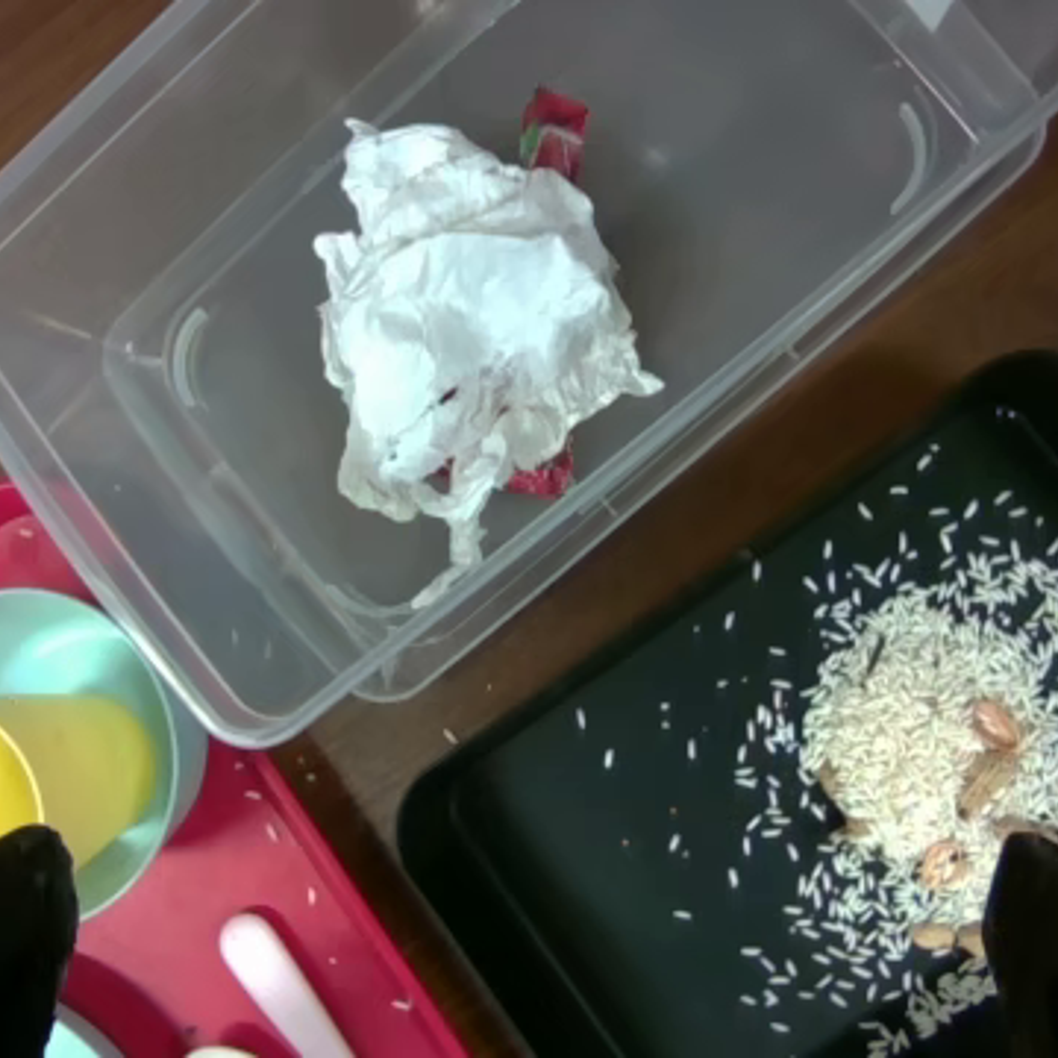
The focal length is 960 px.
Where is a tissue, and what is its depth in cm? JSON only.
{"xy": [474, 312], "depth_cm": 31.3}
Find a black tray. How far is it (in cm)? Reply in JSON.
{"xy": [553, 883], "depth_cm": 35.0}
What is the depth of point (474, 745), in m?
0.343
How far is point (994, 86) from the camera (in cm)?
32.2
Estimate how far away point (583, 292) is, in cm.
31.0
